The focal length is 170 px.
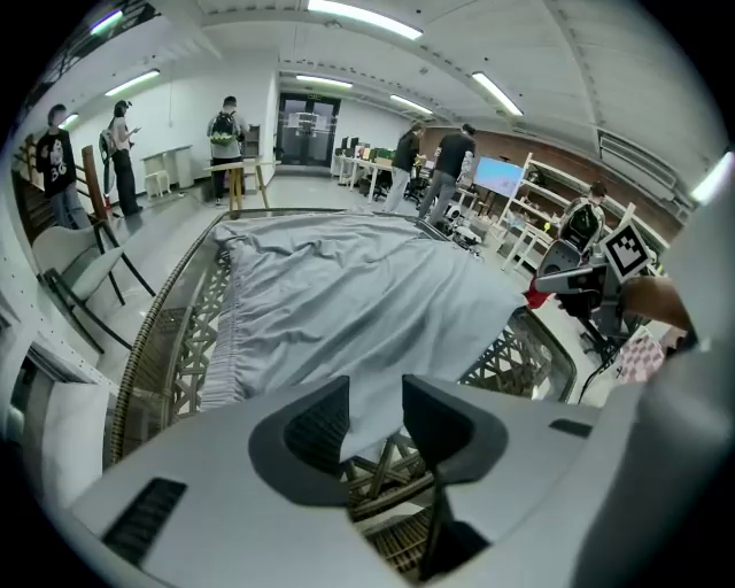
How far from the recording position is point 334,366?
5.61 inches

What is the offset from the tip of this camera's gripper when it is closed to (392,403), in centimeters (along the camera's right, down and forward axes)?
(1.0, 3.8, 2.0)

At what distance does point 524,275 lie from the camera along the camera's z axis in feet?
7.74

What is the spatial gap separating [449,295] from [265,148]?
4268 millimetres

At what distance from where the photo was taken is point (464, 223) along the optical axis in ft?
10.19

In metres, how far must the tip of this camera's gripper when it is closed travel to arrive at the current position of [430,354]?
0.09

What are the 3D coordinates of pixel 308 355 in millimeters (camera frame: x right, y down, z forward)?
(-56, 55, 145)

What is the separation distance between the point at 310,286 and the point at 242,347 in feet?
0.35

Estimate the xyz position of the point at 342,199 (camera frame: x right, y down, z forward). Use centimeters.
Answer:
(-53.4, -181.4, 304.8)

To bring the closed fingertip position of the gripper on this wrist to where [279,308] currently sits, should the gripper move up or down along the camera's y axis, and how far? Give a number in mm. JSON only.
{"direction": "up", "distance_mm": 38}

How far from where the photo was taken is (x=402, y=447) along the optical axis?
116 millimetres

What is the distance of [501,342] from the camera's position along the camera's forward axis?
8.92 inches

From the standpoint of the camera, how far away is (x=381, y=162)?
8.690ft

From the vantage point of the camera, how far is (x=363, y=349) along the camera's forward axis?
162mm

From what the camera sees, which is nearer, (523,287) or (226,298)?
(226,298)

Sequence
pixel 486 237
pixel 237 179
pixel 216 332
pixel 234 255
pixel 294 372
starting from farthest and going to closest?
pixel 486 237 → pixel 237 179 → pixel 234 255 → pixel 216 332 → pixel 294 372

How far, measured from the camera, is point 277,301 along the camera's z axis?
6.93 inches

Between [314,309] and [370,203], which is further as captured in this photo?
[370,203]

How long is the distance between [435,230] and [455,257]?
0.19 m

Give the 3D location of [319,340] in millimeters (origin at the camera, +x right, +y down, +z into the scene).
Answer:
(-49, 45, 159)

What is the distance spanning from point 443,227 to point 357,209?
2.63m

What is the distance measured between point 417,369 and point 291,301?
15.1 cm

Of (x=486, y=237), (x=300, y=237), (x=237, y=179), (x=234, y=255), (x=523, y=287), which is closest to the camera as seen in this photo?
(x=234, y=255)

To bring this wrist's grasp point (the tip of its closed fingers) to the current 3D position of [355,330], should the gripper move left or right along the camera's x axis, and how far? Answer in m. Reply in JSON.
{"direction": "left", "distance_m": 0.024}

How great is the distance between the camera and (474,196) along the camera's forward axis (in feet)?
11.69

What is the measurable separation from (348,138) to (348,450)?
5.97 m

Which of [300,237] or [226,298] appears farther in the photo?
[300,237]
